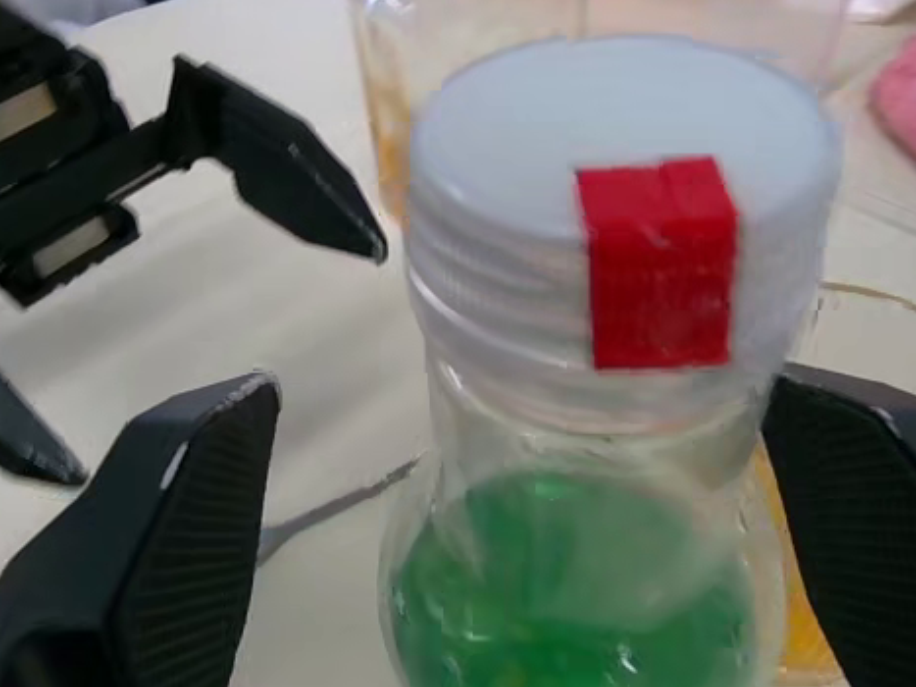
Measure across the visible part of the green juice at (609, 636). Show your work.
Real size ≈ 5.1 cm
Edges: (393, 628), (756, 642)
Apparent size = √((756 - 393)² + (642 - 628)²) = 363 px
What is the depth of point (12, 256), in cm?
17.5
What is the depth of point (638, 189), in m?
0.060
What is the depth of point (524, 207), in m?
0.060
